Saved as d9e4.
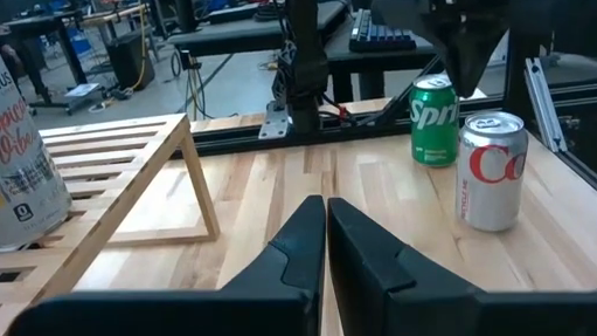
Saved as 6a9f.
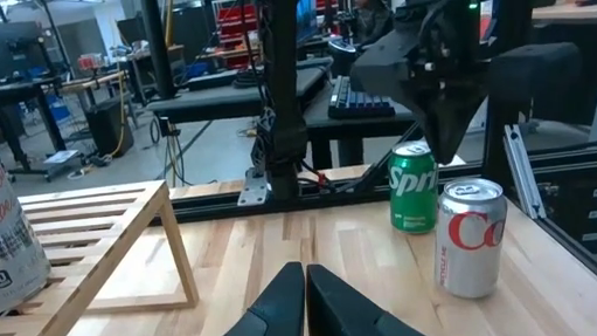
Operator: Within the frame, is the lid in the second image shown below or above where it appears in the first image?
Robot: below
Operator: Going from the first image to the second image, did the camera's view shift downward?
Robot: no
